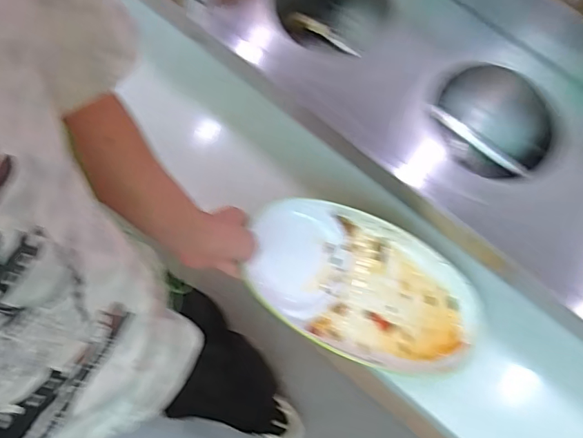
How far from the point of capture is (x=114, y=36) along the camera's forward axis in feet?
1.191

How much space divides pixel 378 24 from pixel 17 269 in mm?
706

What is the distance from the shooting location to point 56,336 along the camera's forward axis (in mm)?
329

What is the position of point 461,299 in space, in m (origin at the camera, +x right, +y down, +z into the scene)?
(0.255, 0.121, 0.700)

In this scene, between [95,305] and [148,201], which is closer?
[95,305]

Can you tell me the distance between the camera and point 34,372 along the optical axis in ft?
1.064

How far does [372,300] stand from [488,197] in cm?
21.7

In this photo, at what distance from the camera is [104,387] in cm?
40.6

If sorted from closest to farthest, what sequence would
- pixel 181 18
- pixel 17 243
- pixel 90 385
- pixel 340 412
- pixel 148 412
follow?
pixel 17 243 → pixel 90 385 → pixel 148 412 → pixel 181 18 → pixel 340 412

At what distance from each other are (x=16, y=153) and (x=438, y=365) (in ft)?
1.956

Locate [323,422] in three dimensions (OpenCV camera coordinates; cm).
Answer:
(9.1, 57.3, 131.2)

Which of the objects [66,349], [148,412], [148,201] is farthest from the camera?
[148,412]

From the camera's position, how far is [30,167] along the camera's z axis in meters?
0.254

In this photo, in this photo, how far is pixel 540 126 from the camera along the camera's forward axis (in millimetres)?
838

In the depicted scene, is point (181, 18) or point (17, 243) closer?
point (17, 243)

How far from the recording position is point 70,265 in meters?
0.299

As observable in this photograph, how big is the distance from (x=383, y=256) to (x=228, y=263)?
9.19 inches

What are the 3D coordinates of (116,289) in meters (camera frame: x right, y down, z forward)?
(-0.142, 0.057, 0.376)

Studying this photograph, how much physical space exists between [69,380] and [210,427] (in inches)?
41.19

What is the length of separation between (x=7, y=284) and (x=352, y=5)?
0.708m

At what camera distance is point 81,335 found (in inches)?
13.93

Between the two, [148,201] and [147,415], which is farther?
[147,415]

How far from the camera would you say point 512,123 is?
86.1 centimetres
